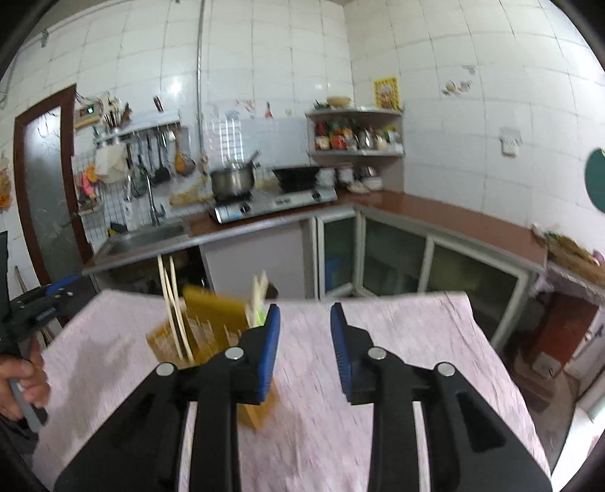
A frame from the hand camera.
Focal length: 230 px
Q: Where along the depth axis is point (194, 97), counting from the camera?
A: 117.0 cm
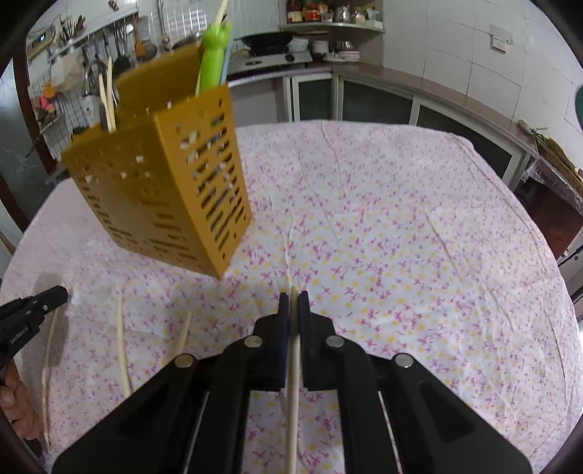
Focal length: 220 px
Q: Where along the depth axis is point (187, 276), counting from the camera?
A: 17.3 cm
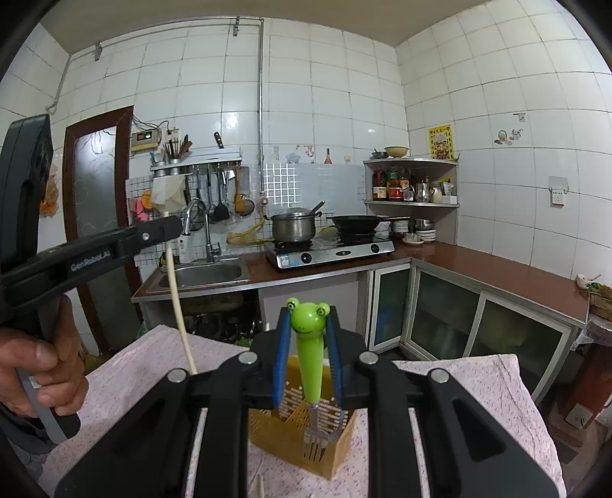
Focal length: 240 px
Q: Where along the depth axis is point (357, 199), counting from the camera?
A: 180.2 cm
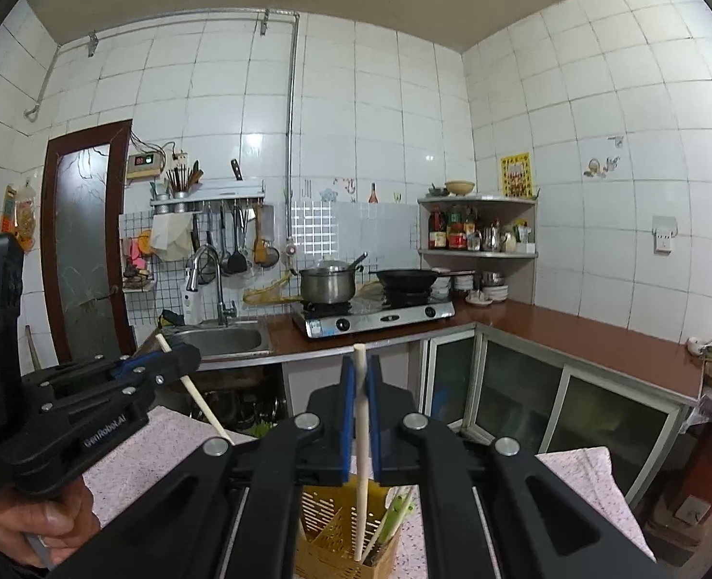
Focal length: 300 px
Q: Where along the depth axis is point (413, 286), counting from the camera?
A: 140.0 cm
